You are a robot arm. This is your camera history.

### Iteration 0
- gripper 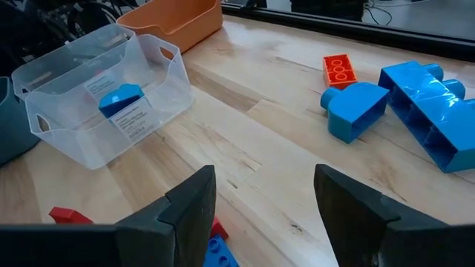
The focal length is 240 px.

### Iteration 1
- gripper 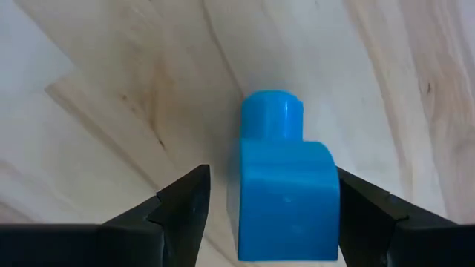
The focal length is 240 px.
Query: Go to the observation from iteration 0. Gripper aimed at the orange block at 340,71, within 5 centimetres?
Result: No.
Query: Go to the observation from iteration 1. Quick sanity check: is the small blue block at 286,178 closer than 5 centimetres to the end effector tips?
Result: Yes.
